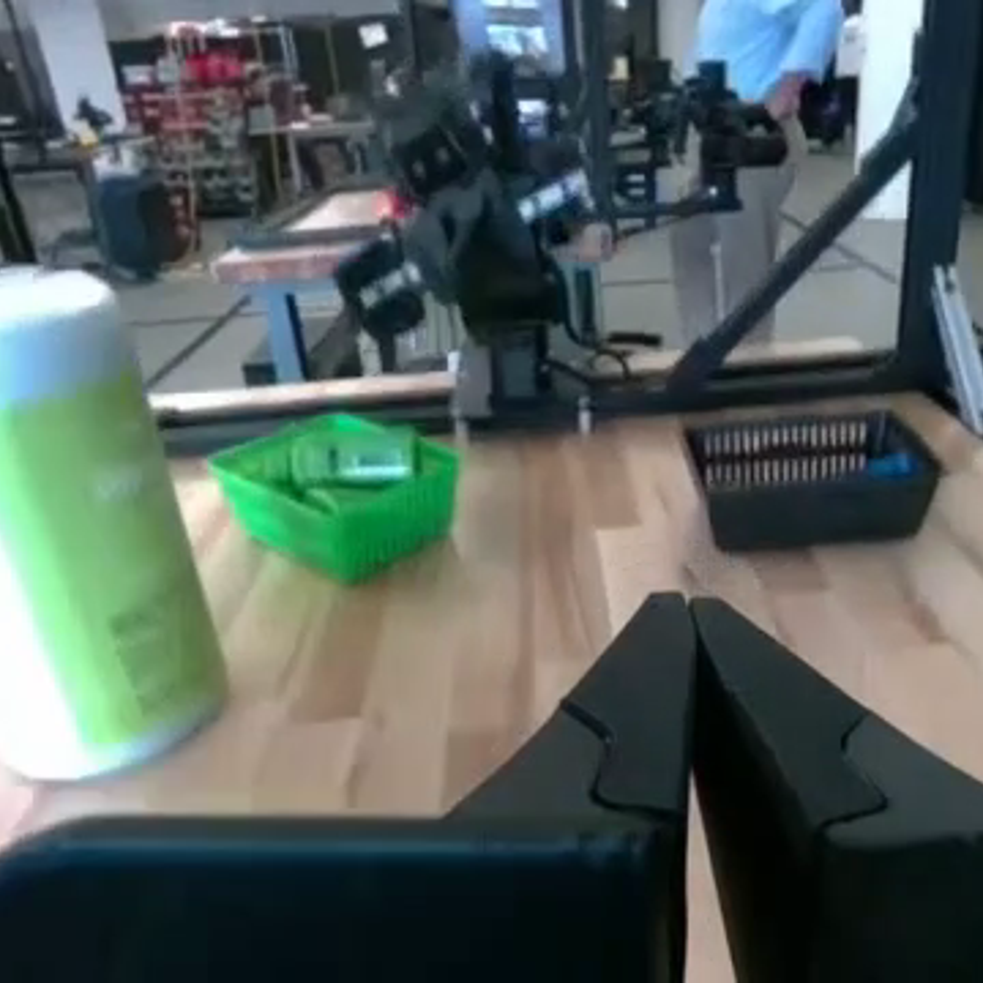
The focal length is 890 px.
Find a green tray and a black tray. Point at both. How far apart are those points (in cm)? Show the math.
Green tray: at (348, 531), depth ≈ 54.0 cm
Black tray: at (793, 490), depth ≈ 53.9 cm
Offset in the image plane ≈ 27.2 cm
Depth offset = 54.0 − 53.9 = 0.1 cm
Distance = √(offset in the image plane² + depth offset²) = √(27.2² + 0.1²) = 27.2 cm
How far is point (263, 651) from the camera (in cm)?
50.4
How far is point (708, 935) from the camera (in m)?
0.321
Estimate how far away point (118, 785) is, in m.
0.410
